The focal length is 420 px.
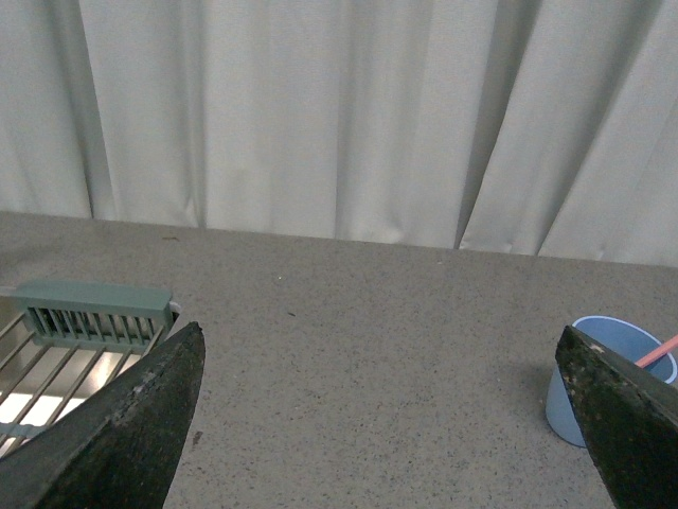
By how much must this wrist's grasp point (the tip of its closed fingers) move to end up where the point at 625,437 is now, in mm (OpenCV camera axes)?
(43, 14, -24)

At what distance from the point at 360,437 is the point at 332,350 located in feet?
0.362

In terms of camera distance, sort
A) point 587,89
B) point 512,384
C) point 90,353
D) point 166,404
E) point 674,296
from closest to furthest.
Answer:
point 166,404 < point 512,384 < point 90,353 < point 587,89 < point 674,296

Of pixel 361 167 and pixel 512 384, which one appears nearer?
pixel 512 384

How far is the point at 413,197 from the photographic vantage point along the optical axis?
0.624 metres

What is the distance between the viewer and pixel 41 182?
659 millimetres

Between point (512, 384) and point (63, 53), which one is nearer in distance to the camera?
point (512, 384)

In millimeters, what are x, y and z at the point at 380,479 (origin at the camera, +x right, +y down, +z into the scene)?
(35, 183, 351)

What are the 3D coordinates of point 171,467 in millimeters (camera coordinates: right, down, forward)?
(-34, 42, 85)

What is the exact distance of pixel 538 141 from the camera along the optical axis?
0.562 m

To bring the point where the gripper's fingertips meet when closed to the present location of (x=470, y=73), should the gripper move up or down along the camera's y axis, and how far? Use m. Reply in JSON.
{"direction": "up", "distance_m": 0.249}

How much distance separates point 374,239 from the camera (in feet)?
2.209

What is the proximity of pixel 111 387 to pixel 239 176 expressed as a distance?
58.4 centimetres

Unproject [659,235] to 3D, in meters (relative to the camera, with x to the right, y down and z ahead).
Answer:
(0.485, -0.038, 0.632)

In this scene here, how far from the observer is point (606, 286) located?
607 millimetres

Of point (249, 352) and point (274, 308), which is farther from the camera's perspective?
point (274, 308)

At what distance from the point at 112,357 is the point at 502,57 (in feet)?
1.956

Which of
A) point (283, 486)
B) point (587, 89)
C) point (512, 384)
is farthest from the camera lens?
point (587, 89)

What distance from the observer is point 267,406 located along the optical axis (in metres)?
0.403

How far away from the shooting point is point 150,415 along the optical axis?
0.249 feet

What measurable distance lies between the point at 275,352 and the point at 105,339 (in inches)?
8.45

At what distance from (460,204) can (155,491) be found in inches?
23.46

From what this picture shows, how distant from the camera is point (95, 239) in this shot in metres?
0.636

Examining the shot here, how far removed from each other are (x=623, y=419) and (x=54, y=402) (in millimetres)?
507

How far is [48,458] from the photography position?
0.061m

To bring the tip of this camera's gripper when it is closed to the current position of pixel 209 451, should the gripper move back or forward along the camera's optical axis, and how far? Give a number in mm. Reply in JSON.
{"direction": "forward", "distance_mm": 261}

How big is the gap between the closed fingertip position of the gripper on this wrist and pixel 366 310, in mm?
433
